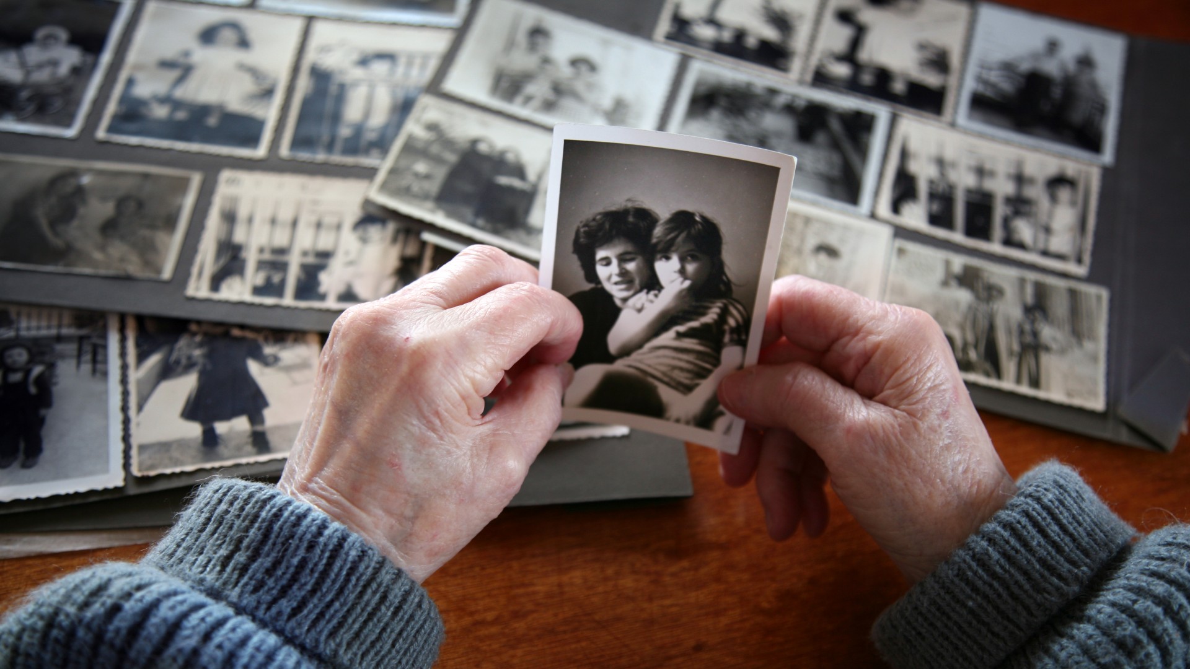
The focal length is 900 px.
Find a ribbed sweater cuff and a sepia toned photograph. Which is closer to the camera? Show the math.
Ribbed sweater cuff: at (300, 577), depth ≈ 26.8 cm
Sepia toned photograph: at (662, 273), depth ≈ 34.0 cm
Compare the depths: 26.8 < 34.0
Closer: ribbed sweater cuff
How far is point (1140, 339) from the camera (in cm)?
43.2
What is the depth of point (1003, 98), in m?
0.500
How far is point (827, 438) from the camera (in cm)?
32.3
